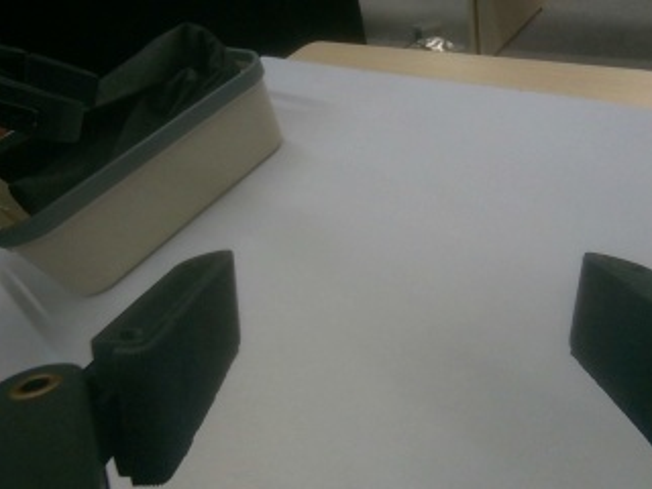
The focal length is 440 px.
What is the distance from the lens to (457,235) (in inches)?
12.42

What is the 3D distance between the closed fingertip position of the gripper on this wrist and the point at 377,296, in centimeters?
19.1

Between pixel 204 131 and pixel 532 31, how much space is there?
6.593ft

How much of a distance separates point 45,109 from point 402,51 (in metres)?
0.471

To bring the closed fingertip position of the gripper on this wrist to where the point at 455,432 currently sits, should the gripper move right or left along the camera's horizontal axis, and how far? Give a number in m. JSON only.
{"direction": "right", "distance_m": 0.049}

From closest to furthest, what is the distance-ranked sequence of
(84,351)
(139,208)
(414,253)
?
(414,253), (84,351), (139,208)

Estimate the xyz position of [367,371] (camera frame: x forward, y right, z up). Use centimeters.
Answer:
(26.4, 2.6, -7.6)

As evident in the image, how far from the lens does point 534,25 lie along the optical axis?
1.929m

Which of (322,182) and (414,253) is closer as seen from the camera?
(414,253)

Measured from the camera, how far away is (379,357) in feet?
0.878

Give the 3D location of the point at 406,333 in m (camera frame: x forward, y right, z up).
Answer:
(0.274, 0.051, -0.056)

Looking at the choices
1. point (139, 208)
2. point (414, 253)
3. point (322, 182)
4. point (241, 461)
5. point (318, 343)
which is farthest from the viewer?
point (322, 182)

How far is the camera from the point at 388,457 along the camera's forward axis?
0.227 metres

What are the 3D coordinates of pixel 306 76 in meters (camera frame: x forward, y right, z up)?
(0.572, -0.023, 0.216)

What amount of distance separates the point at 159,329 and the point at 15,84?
228 mm

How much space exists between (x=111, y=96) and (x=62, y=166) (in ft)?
0.224

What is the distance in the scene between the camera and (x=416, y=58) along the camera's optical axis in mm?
567

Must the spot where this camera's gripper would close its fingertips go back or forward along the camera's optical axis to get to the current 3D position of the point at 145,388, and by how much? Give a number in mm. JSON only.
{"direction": "back", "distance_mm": 44}

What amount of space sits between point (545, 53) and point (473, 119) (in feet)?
5.530

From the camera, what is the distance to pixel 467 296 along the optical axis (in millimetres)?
278

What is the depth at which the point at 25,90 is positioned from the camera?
23.4 centimetres

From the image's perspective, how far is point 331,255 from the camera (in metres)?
0.339

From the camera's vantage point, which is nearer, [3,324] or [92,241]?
[92,241]

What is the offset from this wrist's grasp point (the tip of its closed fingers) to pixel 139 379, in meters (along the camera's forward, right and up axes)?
(-0.045, -0.045, -0.011)

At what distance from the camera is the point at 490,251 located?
297 millimetres
